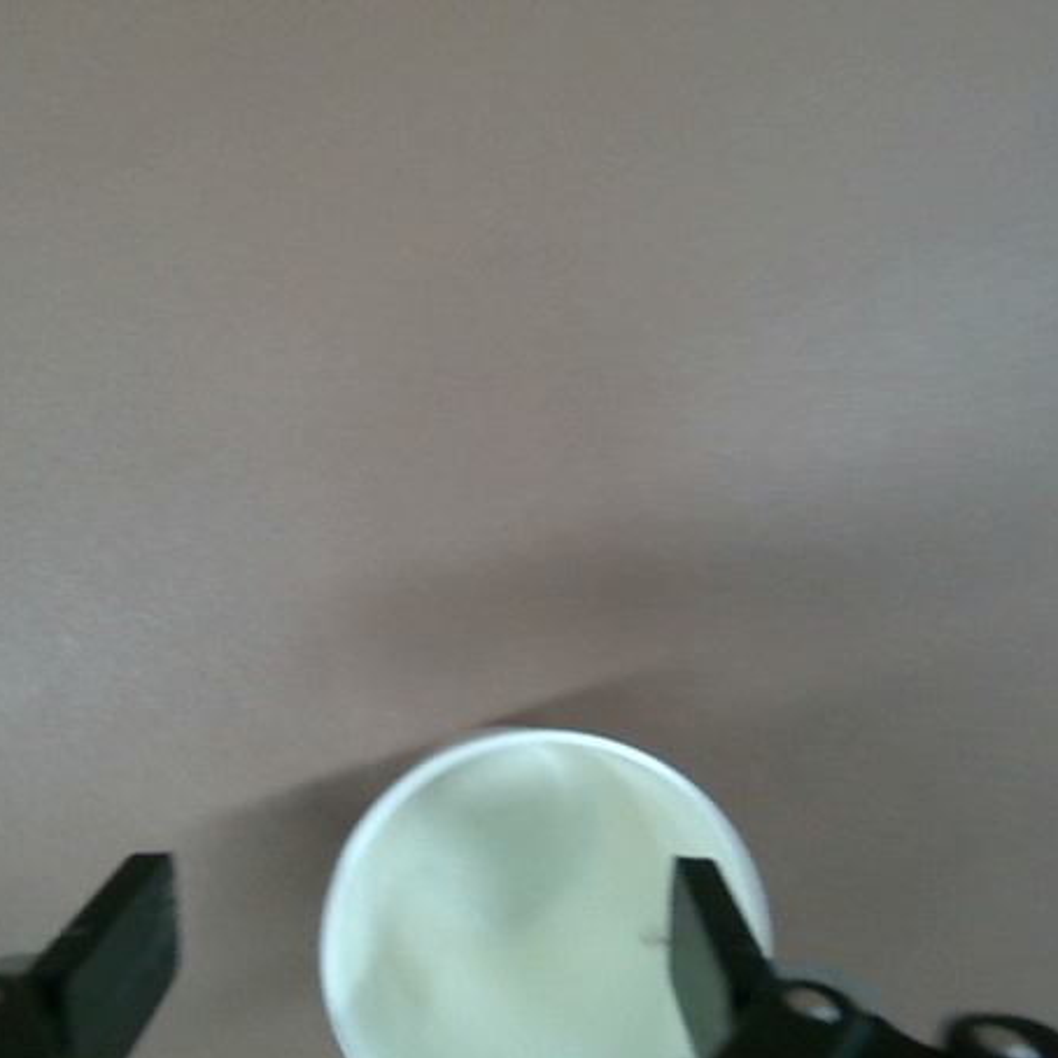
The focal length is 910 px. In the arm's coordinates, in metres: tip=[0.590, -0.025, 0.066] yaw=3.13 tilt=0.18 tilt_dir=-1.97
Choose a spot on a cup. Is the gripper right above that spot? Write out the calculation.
Cup: pixel (495, 926)
Where the gripper would land: (420, 839)
Gap right in the image ≈ 0.018 m
Gap up in the image ≈ -0.022 m
Image right, in the arm's axes = (cos(yaw), sin(yaw)) = (cos(3.13), sin(3.13)) = (-1.000, 0.012)
Image up, in the arm's axes = (-sin(yaw), cos(yaw)) = (-0.012, -1.000)
Move = gap right × image right + gap up × image up = 0.018 × (-1.000, 0.012) + (-0.022) × (-0.012, -1.000) = (-0.018, 0.022) m
New position = tip + move = (0.590, -0.025) + (-0.018, 0.022) = (0.572, -0.003) m
Length of the move = √((-0.018)² + 0.022²) = 0.028 m
Lined up (within 0.02 m)? 0.028 ≥ 0.02, so no
